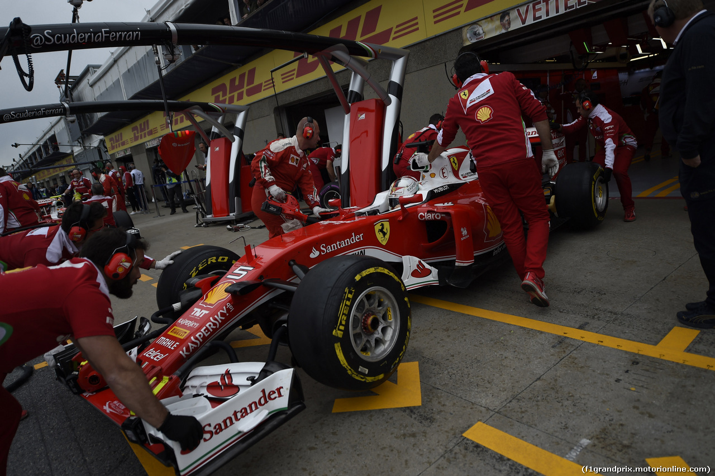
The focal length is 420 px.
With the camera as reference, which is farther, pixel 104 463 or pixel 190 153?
pixel 190 153

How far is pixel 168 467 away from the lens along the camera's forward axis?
2.25 metres

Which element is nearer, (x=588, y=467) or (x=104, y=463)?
(x=588, y=467)

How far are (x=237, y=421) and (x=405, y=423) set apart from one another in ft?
2.87

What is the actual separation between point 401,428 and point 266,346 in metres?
1.67

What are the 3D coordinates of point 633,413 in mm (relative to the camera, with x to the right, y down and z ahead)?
(1324, 842, 2021)

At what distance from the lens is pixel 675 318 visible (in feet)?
9.27

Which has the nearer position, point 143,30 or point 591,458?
point 591,458

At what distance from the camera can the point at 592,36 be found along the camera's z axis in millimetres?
7789

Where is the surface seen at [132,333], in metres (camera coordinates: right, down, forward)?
(-1.66, 0.71, 3.11)

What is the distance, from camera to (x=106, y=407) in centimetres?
215

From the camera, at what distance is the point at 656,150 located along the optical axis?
42.9 feet

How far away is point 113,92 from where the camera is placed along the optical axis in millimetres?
24641

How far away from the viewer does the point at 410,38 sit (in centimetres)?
937

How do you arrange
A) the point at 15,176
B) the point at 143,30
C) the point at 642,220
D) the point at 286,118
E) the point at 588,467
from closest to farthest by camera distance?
the point at 588,467, the point at 143,30, the point at 642,220, the point at 286,118, the point at 15,176

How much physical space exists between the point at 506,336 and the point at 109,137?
32209 millimetres

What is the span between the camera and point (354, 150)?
6.39 metres

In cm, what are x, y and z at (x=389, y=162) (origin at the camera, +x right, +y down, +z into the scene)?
(46, -109, 613)

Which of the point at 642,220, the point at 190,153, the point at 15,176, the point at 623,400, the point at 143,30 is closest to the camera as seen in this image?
the point at 623,400

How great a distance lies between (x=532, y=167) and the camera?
3312 mm

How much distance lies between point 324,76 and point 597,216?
29.2ft

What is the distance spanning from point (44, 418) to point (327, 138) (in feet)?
45.8

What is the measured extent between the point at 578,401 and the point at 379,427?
1.04 meters
